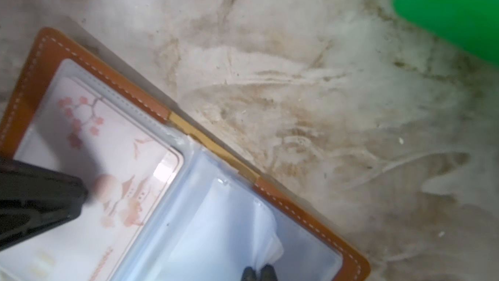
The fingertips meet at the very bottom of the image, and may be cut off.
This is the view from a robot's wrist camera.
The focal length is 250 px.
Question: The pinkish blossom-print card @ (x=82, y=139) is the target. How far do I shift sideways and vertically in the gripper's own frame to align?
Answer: 7.2 centimeters left, 4.1 centimeters up

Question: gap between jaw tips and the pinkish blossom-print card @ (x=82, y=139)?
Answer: 8.9 centimeters

